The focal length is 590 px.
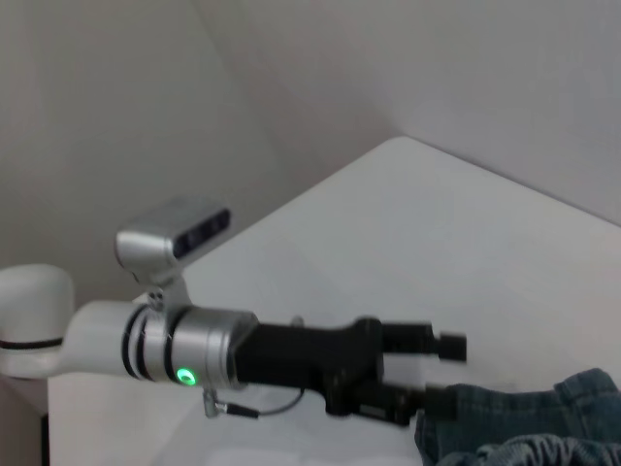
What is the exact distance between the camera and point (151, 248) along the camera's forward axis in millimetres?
412

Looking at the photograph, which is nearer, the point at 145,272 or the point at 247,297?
the point at 145,272

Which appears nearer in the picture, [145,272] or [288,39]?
[145,272]

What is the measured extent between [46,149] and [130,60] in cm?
27.5

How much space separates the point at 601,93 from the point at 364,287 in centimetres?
29.2

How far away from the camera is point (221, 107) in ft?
4.757

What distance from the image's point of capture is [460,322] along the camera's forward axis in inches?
21.16

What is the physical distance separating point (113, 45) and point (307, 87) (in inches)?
19.69

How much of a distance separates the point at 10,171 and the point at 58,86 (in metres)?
0.220

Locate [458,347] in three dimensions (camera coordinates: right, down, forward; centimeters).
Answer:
(10.6, 8.5, 44.3)

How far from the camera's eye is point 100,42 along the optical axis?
4.159 feet

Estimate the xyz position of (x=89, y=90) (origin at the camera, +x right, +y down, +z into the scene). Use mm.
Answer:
(-500, -316, 1304)

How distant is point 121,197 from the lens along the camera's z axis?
1455mm

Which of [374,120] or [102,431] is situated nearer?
[102,431]

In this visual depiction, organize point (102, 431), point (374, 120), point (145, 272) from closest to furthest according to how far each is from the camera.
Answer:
point (145, 272) → point (102, 431) → point (374, 120)

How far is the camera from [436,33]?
0.611 m

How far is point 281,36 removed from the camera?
1.003 meters

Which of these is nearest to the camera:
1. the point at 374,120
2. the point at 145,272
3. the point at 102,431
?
the point at 145,272

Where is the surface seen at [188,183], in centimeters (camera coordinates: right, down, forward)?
(-33.0, -13.2, 151.2)

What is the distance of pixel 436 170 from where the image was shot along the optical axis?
0.751 m

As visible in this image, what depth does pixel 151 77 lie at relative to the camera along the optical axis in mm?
1349

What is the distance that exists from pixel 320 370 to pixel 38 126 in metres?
1.145

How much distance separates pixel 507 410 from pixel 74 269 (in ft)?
4.205
